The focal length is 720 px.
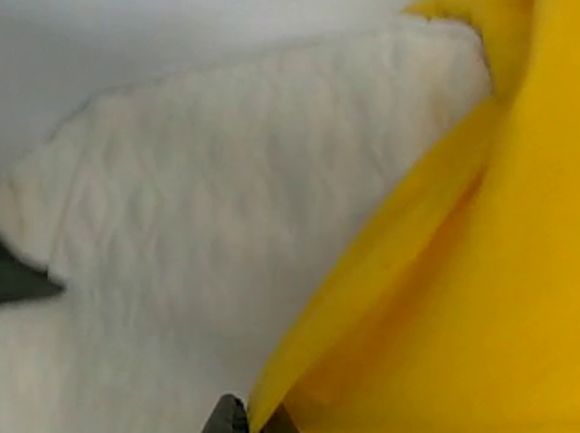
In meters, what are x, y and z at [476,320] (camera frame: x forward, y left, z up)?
(0.204, -0.053, -0.030)

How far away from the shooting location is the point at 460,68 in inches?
8.73

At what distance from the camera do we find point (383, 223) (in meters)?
0.218

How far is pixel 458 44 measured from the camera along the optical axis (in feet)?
0.731

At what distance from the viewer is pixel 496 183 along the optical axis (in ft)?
0.683

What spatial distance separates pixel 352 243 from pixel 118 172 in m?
0.078

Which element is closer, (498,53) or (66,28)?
(498,53)

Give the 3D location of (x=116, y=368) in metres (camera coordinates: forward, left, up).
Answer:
(0.235, 0.058, -0.051)

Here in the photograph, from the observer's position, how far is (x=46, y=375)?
236 millimetres

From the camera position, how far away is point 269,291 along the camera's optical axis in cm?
22.8

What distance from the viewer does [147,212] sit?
0.760 ft

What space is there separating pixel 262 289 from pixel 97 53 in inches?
5.51

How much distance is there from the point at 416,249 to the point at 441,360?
3.2cm

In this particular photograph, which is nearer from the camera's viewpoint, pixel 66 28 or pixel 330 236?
pixel 330 236

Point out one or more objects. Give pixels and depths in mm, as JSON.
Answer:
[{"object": "pillow", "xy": [174, 298], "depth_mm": 231}]

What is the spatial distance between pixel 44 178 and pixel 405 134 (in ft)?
0.374

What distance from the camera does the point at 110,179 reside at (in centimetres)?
23.2
